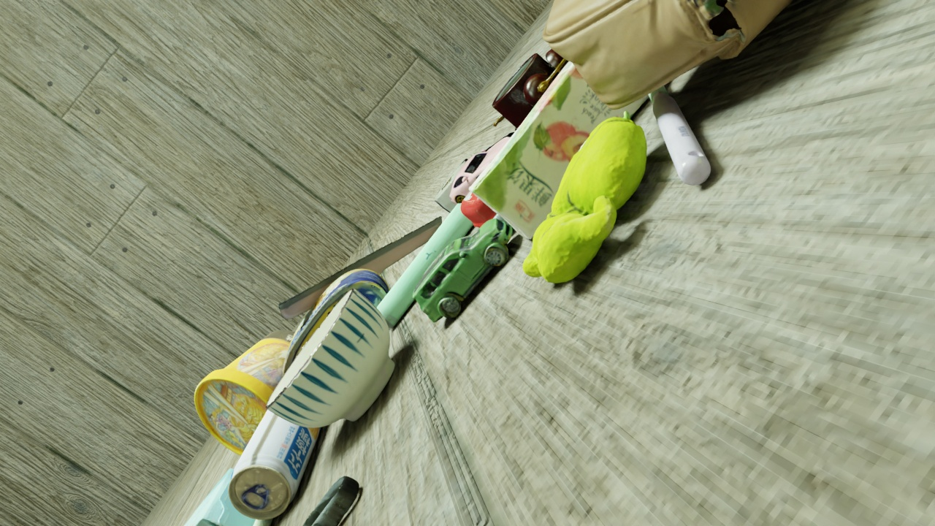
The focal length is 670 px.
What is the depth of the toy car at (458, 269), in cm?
48.7
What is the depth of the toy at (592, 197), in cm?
34.1
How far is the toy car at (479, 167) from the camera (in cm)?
76.7
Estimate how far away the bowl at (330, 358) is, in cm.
54.4
